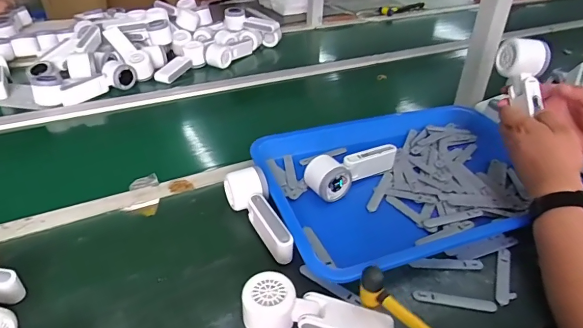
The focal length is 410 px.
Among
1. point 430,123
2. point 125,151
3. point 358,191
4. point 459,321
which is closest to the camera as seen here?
point 459,321

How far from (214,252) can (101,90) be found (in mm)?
573

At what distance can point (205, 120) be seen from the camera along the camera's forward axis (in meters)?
1.851

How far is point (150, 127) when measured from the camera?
3.353 ft

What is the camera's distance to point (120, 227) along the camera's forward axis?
581 millimetres

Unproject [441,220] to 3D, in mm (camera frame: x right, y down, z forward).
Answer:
(220, 83, 599)

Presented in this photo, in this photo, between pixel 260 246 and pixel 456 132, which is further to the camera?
pixel 456 132

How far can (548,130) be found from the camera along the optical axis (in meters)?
0.541

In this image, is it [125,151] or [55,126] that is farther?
[125,151]

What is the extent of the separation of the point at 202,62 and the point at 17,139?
1.510ft

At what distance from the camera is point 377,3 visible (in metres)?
1.879

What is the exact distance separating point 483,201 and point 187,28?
0.923 metres

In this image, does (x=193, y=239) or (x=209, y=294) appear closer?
(x=209, y=294)

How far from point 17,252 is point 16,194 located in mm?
431

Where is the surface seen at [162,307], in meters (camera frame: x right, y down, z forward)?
(-0.154, 0.172, 0.488)

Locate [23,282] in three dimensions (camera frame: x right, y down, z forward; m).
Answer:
(-0.323, 0.143, 0.493)

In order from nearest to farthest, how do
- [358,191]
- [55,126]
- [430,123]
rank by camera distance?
1. [358,191]
2. [430,123]
3. [55,126]

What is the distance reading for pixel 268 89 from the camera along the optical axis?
1.747 meters

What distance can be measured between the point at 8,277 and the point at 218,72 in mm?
745

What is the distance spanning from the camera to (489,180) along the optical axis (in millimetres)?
682

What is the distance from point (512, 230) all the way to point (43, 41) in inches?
47.26

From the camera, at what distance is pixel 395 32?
1582 mm

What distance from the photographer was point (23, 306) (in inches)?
18.54
